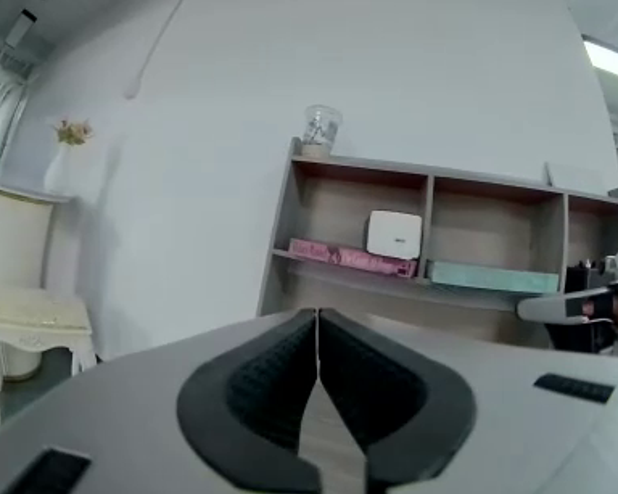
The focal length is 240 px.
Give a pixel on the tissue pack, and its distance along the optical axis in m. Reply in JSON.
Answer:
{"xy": [393, 237], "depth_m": 0.386}

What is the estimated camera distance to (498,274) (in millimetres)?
373

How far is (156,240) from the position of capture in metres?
0.795

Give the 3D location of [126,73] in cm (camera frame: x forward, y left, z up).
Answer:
(95.1, 105.6, 91.9)

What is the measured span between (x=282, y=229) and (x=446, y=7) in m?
0.956

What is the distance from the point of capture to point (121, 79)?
37.76 inches

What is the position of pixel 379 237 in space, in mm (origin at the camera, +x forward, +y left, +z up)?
(391, -115, 14)

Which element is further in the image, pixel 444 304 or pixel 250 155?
pixel 250 155

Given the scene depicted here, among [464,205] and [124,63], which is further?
[124,63]

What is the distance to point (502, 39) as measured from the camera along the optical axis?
1.552ft

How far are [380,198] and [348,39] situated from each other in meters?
0.570

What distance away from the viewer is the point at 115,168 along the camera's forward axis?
2.947 ft

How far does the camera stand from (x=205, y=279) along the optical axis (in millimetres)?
730

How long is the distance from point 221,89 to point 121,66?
3.133 ft

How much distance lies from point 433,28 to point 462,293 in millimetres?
826

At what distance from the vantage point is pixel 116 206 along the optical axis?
34.52 inches

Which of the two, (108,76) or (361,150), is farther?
(108,76)

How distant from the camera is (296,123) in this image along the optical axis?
66.0 cm
